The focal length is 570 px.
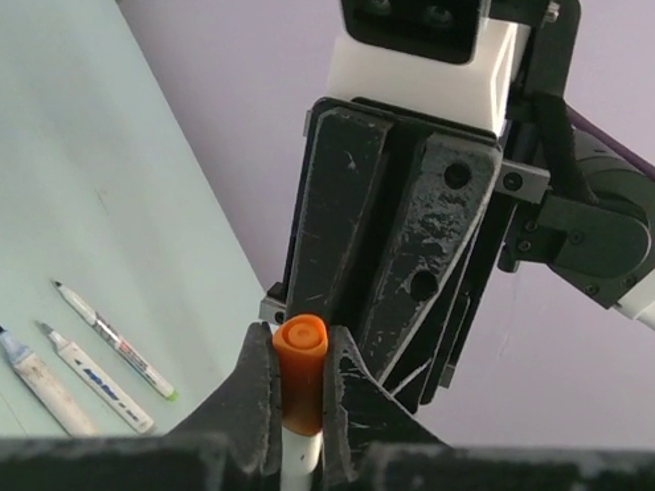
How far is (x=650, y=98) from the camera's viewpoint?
0.664 meters

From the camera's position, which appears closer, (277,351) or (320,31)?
(277,351)

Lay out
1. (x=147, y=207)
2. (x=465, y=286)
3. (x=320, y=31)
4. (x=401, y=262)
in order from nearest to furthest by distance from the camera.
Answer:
1. (x=401, y=262)
2. (x=465, y=286)
3. (x=147, y=207)
4. (x=320, y=31)

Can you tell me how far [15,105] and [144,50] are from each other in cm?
35.5

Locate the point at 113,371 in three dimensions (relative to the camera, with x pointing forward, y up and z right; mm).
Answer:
(408, -92, -157)

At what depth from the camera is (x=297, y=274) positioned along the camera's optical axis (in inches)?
6.76

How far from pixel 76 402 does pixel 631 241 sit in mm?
320

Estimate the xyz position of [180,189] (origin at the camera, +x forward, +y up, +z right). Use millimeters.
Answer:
(646, 63, -167)

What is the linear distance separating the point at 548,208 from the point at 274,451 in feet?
0.621

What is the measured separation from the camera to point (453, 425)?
30.05 inches

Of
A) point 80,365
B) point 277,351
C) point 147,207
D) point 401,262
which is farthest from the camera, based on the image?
point 147,207

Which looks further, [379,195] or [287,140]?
[287,140]

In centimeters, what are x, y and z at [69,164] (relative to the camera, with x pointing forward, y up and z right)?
(47.8, 6.8, -21.9)

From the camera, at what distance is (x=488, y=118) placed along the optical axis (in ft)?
0.577

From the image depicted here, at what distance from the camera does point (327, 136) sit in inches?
6.54

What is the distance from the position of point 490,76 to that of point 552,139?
0.079m

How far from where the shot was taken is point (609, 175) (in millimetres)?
244

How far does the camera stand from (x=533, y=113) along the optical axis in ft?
0.791

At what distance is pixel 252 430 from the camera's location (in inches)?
3.12

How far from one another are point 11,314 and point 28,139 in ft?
0.536

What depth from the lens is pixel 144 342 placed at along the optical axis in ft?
1.505

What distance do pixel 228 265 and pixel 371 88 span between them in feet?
1.677

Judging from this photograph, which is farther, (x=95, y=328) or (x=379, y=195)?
(x=95, y=328)
